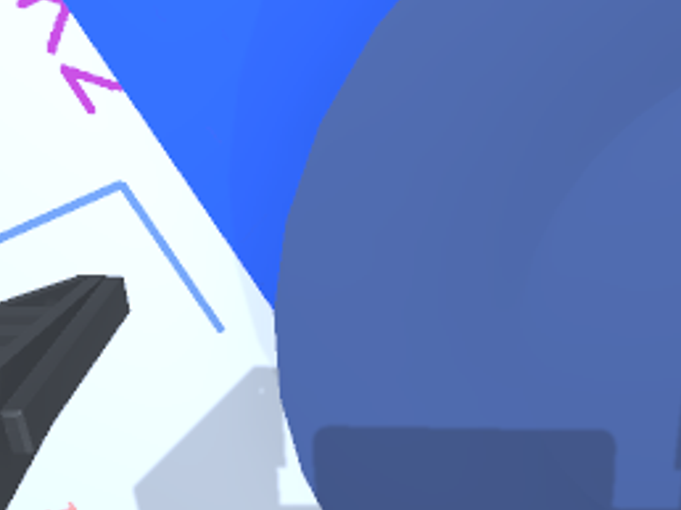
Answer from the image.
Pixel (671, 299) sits 0.187 metres from the camera.
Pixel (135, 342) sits 0.214 metres from the camera.
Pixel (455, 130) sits 0.166 metres from the camera.
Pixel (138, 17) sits 0.175 metres from the camera.
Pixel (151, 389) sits 0.221 metres from the camera.
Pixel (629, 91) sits 0.164 metres from the camera.
